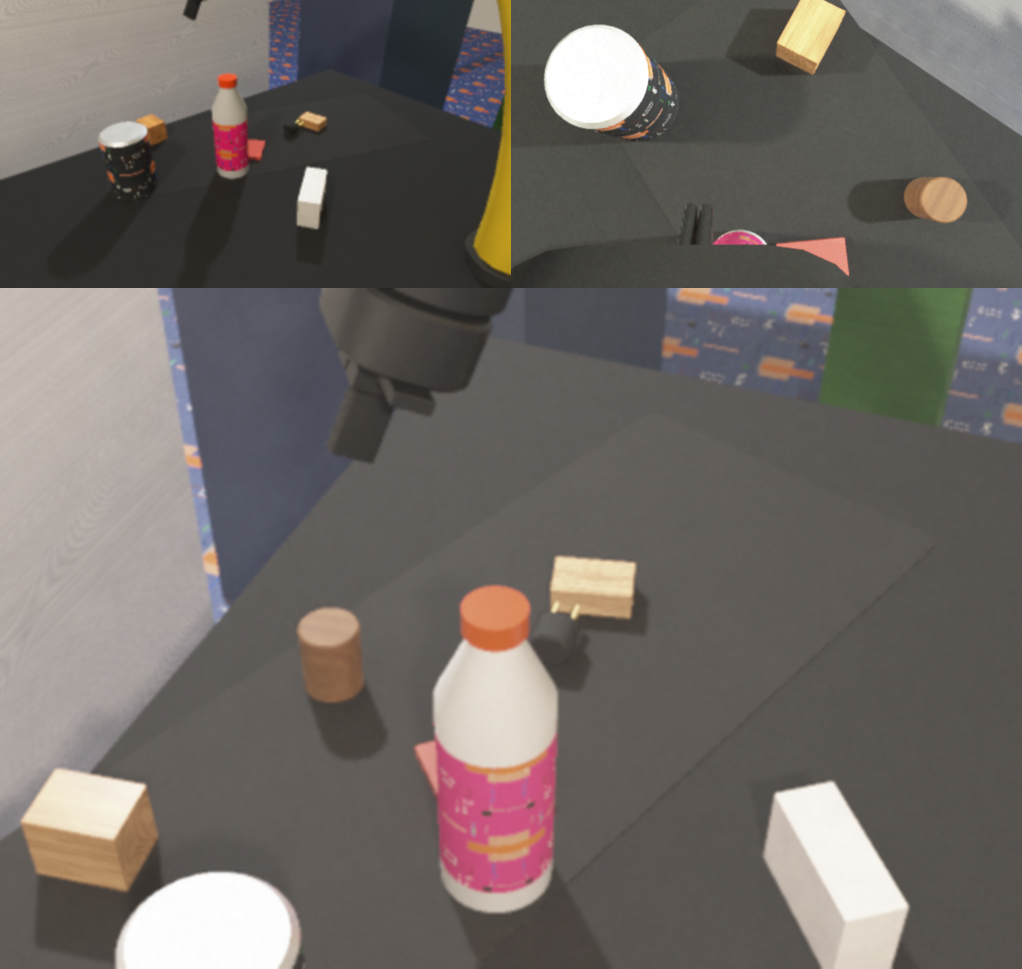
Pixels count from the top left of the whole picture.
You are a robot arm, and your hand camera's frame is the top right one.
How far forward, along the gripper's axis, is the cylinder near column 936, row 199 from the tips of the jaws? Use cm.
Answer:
Roughly 18.8 cm.
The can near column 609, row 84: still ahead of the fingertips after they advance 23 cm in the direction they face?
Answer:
no
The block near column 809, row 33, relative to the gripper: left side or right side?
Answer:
Right.
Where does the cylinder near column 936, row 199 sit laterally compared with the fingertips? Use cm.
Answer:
Looks like 16.8 cm right.
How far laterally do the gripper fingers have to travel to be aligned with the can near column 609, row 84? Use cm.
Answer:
That's 7.4 cm left.
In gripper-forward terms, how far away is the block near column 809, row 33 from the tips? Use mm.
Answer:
I'd say 257 mm.
